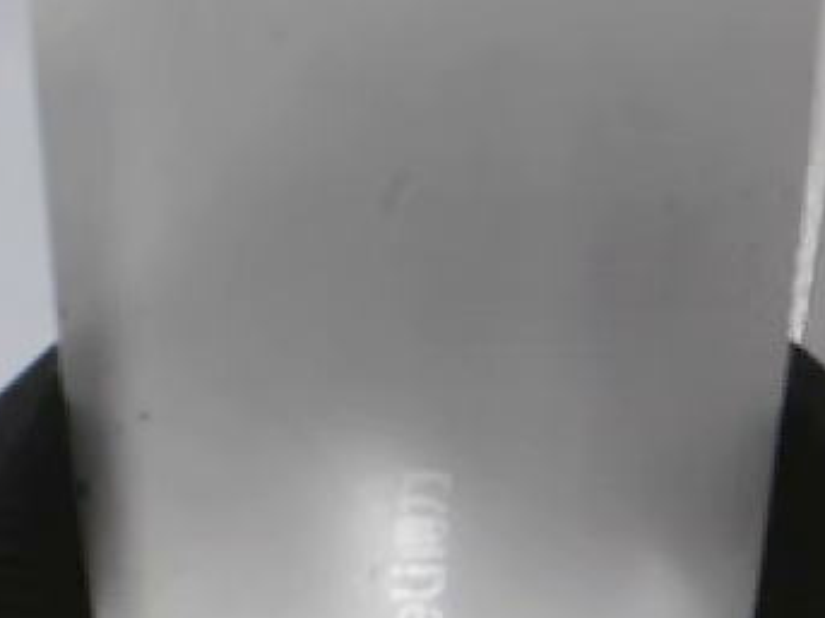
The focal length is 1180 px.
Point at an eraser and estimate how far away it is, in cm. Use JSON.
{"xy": [419, 277], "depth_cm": 9.8}
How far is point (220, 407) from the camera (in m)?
0.102
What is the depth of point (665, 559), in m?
0.108
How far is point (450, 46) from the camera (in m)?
0.092
